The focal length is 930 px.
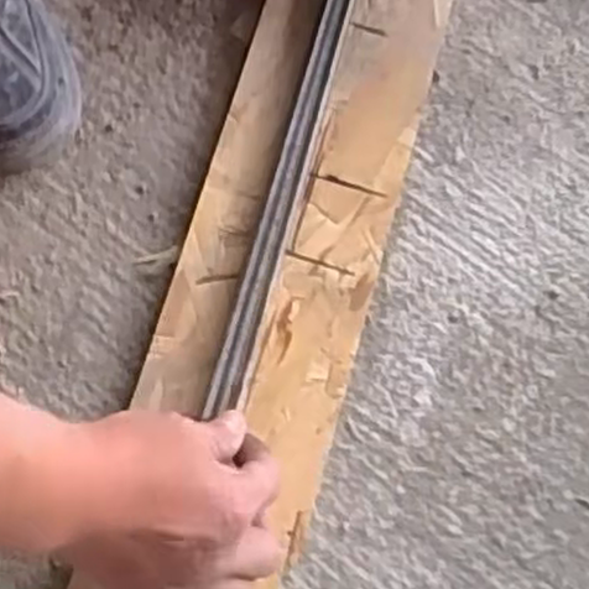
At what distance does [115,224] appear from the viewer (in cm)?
54.0

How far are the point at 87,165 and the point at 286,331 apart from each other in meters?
0.154

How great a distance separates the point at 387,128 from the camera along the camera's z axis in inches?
21.68

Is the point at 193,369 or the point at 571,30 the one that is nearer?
the point at 193,369

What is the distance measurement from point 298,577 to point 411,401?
11.4 cm

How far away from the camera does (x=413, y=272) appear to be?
558 mm

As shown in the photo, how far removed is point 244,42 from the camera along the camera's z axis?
0.558m

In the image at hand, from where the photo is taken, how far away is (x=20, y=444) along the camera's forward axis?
0.353m

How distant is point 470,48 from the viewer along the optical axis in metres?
0.581

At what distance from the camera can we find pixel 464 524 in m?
0.543

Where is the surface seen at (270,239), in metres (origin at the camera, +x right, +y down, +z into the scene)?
(-0.014, -0.032, 0.526)

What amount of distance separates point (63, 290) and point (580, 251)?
30.5 cm

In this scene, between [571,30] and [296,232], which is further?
[571,30]

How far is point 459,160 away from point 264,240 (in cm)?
13.4

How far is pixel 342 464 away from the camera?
53.8 centimetres

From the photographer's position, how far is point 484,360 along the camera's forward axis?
55.7 cm

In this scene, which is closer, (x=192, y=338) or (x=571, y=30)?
(x=192, y=338)

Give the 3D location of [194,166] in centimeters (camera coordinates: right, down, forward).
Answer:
(-6.0, -7.7, 54.8)

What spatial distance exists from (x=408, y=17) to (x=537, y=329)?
199mm

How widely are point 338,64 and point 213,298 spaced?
0.157 m

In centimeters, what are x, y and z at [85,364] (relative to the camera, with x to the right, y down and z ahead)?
(-12.0, 3.9, 52.7)
